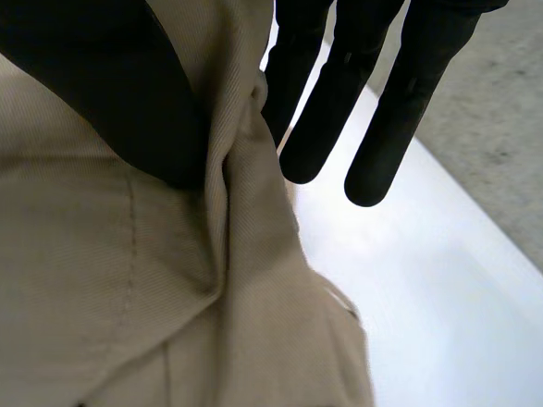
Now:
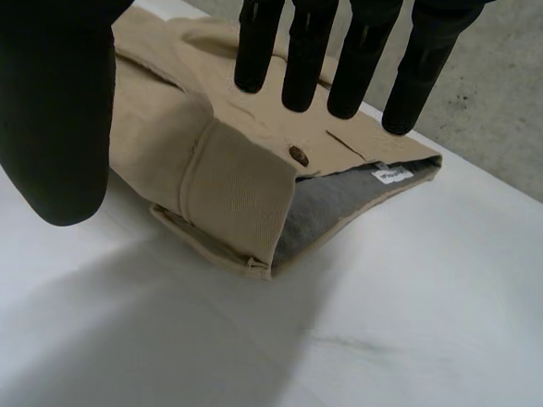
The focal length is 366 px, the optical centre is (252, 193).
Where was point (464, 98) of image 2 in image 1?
[502, 154]
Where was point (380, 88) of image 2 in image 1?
[426, 120]
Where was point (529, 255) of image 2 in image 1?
[491, 322]
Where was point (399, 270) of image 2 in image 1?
[357, 306]
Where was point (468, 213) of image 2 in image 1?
[452, 268]
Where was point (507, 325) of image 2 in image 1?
[430, 375]
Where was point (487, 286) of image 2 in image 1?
[431, 339]
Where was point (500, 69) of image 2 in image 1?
out of view
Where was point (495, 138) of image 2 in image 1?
[519, 200]
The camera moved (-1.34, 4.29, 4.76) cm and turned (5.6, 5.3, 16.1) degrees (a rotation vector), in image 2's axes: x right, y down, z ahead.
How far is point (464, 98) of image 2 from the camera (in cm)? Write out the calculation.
Match in image 1: (502, 154)
Lens distortion: small
Without the rotation = (502, 154) rotated by (-5.6, -5.3, -16.1) degrees = (439, 132)
Shift in y = 132 − 98 = 34 px
Pixels from centre = 132 − 193 = -61 px
Depth = (focal length × move down − pixels from centre × move ahead) ÷ shift = (366 × 4.29 − (-61) × 4.76) ÷ 34 = (1570.14 − (-290.36)) ÷ 34 = 1860.5 ÷ 34 = 54.7 cm
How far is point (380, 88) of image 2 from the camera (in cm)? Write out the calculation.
Match in image 1: (426, 120)
Lens distortion: small
Without the rotation = (426, 120) rotated by (-5.6, -5.3, -16.1) degrees = (363, 120)
Shift in y = 120 − 88 = 32 px
Pixels from centre = 120 − 193 = -73 px
Depth = (focal length × move down − pixels from centre × move ahead) ÷ shift = (366 × 4.29 − (-73) × 4.76) ÷ 32 = (1570.14 − (-347.48)) ÷ 32 = 1917.62 ÷ 32 = 59.9 cm
